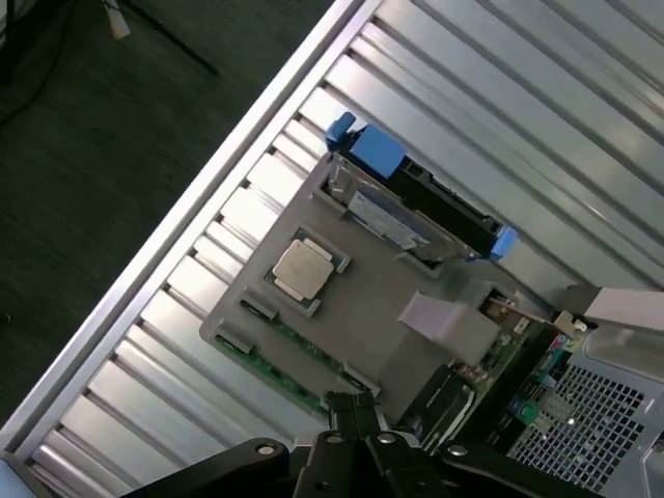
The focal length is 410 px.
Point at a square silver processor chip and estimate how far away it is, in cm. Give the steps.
Location: (305, 267)
Edges: (287, 292), (319, 247)
Span in the image = sqrt((319 - 287)^2 + (292 - 247)^2) = 55 px
True span: about 4.8 cm
Depth = focal length * true span / span in the image = 410 * 4.8 / 55 = 35.8 cm
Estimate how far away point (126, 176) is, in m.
1.223
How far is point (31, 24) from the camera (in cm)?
124.8
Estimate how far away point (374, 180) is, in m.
0.227
